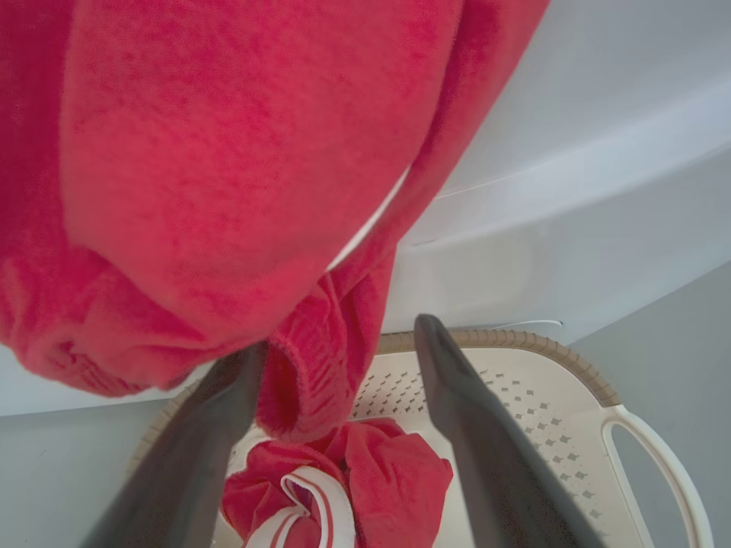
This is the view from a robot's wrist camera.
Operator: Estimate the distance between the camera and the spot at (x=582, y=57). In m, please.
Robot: 0.102
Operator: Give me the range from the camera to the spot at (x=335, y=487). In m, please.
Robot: 0.174
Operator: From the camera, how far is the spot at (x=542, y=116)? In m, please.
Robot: 0.119
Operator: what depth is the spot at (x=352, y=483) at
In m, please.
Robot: 0.184
